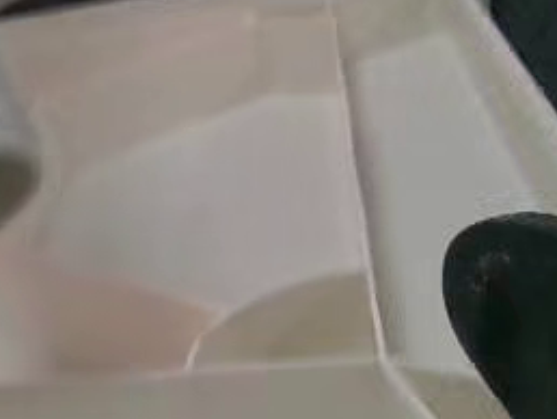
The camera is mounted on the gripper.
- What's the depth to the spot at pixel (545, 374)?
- Around 3.5 in.
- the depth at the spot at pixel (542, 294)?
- Around 3.5 in.
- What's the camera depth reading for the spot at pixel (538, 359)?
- Around 3.6 in.
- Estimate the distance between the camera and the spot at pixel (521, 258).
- Around 3.6 in.
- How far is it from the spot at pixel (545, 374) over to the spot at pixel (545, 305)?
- Around 0.3 in.
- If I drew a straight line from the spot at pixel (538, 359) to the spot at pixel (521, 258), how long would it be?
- Around 0.4 in.
